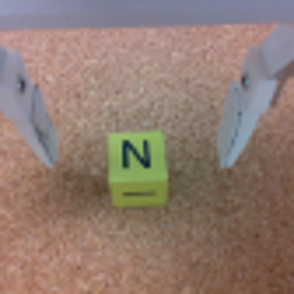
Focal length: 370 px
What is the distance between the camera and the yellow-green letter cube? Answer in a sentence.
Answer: In camera coordinates, the yellow-green letter cube has a depth of 21 cm.
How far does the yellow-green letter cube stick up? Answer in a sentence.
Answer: As it sits, the yellow-green letter cube is 4 cm tall.
